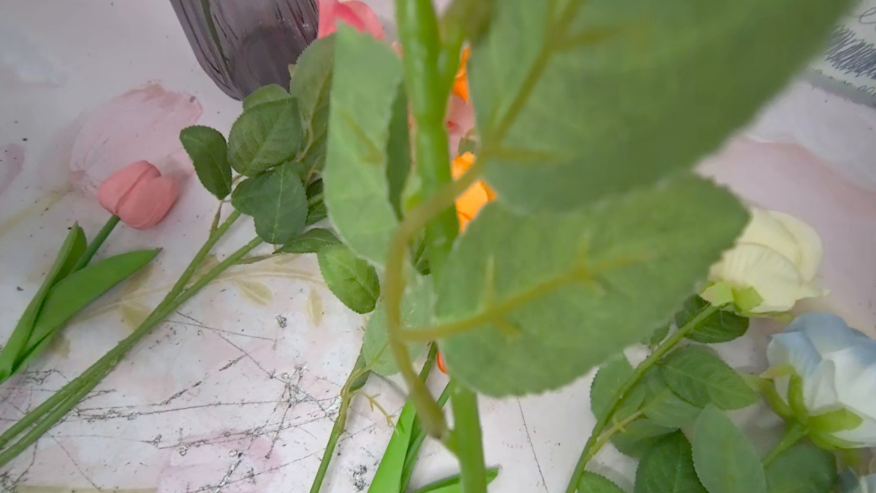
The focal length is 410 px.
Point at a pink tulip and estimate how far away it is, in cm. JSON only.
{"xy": [138, 195], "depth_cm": 27.8}
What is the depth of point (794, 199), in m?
0.32
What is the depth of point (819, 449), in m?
0.24
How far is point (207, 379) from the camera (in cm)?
26.8
